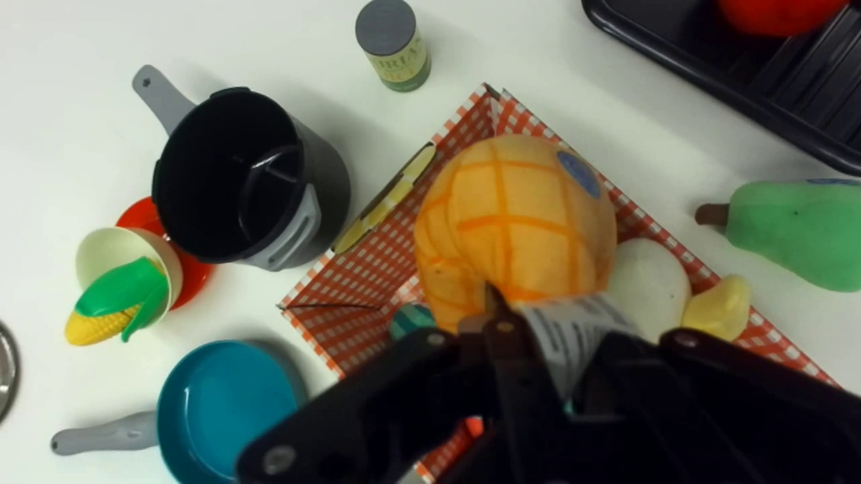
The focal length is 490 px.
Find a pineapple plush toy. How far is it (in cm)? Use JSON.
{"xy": [525, 222], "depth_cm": 13.7}
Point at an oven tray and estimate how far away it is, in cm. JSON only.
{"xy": [733, 94], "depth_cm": 32.3}
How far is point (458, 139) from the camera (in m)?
0.289
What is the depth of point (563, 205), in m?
0.141
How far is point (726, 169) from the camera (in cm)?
34.2
